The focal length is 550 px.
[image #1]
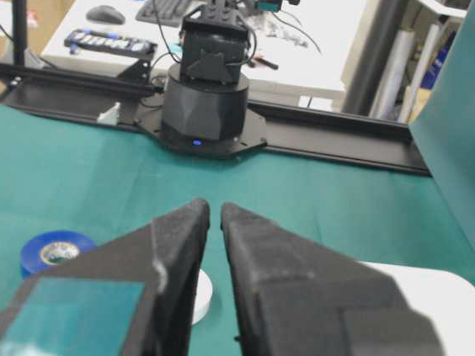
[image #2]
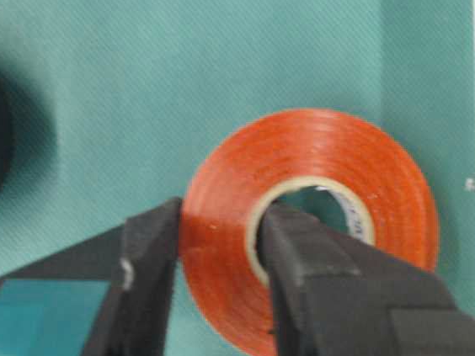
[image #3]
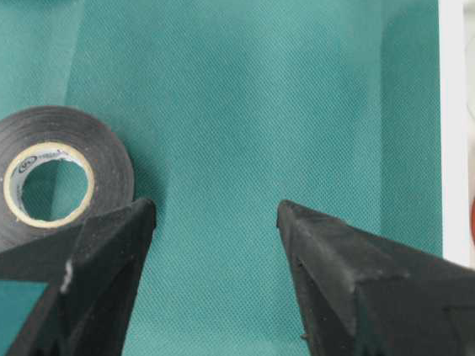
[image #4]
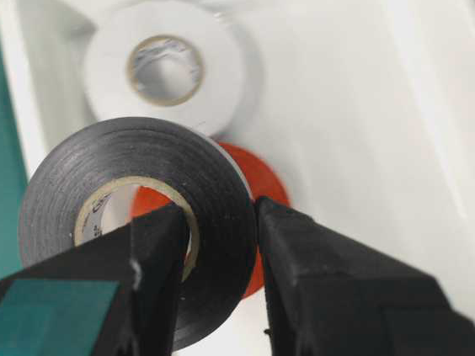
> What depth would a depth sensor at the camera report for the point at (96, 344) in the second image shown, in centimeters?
7.6 cm.
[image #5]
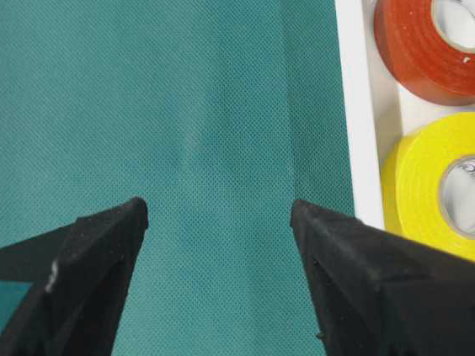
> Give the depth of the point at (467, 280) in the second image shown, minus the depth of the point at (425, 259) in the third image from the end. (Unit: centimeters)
7.5 cm.
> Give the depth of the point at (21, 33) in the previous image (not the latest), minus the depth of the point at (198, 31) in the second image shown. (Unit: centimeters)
6.2 cm.
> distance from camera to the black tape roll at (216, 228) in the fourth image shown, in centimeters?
14.5 cm.
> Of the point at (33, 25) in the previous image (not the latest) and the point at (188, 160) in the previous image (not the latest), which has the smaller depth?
The point at (188, 160) in the previous image (not the latest).
